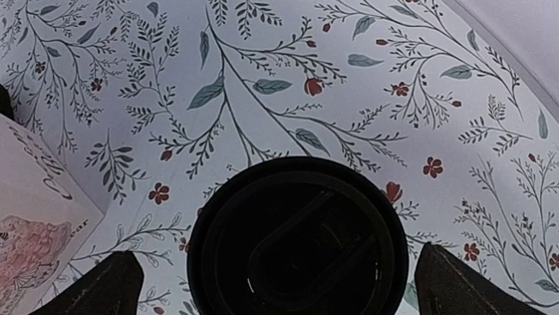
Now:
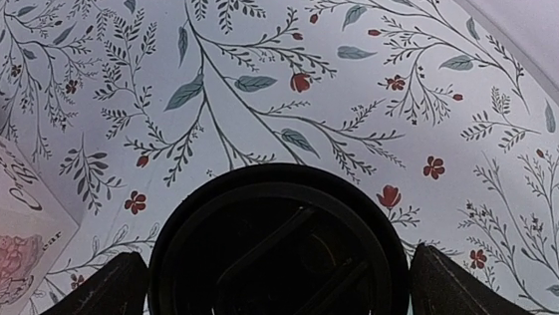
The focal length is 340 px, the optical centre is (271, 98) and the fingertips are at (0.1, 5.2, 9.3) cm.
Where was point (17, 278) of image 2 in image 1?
[45, 263]
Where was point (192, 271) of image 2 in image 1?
[228, 244]
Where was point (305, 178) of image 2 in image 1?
[325, 169]
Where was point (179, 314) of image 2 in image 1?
[216, 280]
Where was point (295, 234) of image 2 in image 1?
[316, 213]
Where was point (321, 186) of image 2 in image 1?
[338, 175]
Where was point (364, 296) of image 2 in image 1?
[370, 265]
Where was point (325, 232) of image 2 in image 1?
[340, 212]
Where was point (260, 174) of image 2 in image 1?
[287, 165]
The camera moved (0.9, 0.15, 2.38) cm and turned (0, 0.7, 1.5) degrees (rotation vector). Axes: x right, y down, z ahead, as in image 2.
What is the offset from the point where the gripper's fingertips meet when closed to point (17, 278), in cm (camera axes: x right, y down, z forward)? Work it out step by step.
In image 1: (45, 263)
Lens distortion: too large to triangulate
Depth by eye ≈ 16.4 cm
Right of the camera ≈ -17.3 cm
Down from the camera ≈ 12.3 cm
From the fingertips = (right, down, depth) − fingertips = (-17.3, 12.3, 16.4) − (0.1, 5.2, 9.3) = (-17.4, 7.1, 7.1) cm
Is that point where the fingertips would close? no
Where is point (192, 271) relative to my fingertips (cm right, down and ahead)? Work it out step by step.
In image 1: (228, 244)
Lens distortion: too large to triangulate
Depth by eye ≈ 9.3 cm
Right of the camera ≈ -2.4 cm
Down from the camera ≈ 5.3 cm
From the fingertips = (right, down, depth) − fingertips = (-2.4, 5.3, 9.3) − (0.1, 5.2, 9.3) = (-2.5, 0.1, 0.0) cm
Is that point where the fingertips would close? maybe
